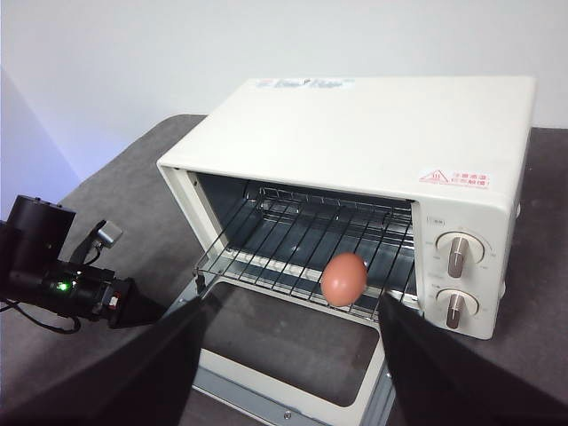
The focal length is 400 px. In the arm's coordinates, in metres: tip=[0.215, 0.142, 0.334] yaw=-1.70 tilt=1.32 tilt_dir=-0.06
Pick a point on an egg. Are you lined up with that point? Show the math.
Egg: at (344, 279)
Spot straight below the gripper: below the picture
Error right in the picture: about 0.001 m
Error up in the picture: about 0.197 m
Picture right, in the arm's axes = (cos(yaw), sin(yaw)) = (cos(-1.70), sin(-1.70)) = (-0.129, -0.992)
Picture up, in the arm's axes = (-sin(yaw), cos(yaw)) = (0.992, -0.129)
Move = error right * picture right + error up * picture up = 0.001 * (-0.129, -0.992) + 0.197 * (0.992, -0.129) = (0.195, -0.026) m
Goal = tip + move = (0.215, 0.142) + (0.195, -0.026) = (0.410, 0.116) m
Length of the move = sqrt(0.195^2 + (-0.026)^2) = 0.197 m
Lined up (within 0.02 m)? 0.197 >= 0.02, so no
